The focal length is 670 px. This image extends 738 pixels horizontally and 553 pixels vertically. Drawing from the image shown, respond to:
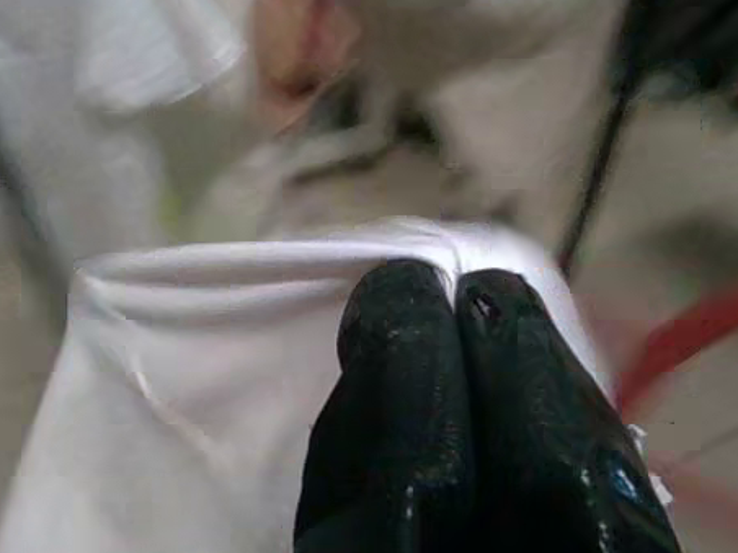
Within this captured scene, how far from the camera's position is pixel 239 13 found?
0.573m

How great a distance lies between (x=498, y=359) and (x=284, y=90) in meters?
0.581

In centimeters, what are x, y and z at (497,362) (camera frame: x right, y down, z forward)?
(1.4, 0.9, 7.1)

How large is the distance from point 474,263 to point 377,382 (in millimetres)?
44

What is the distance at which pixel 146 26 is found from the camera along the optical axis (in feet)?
1.738

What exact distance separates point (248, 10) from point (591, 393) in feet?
1.880

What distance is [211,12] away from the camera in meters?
0.581

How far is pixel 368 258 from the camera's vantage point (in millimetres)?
105

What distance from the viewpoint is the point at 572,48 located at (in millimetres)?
777

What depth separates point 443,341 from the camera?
7.2cm

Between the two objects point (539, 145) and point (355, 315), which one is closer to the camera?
point (355, 315)

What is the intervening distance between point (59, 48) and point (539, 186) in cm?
58.9

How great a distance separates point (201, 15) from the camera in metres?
0.585

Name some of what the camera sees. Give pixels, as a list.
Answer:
- white cloth [193,390]

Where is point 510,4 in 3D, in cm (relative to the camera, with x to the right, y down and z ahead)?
(16.0, -30.8, 72.4)

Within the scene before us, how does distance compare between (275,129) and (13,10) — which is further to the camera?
(275,129)

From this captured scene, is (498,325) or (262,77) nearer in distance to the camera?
(498,325)

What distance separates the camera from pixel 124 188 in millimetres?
659
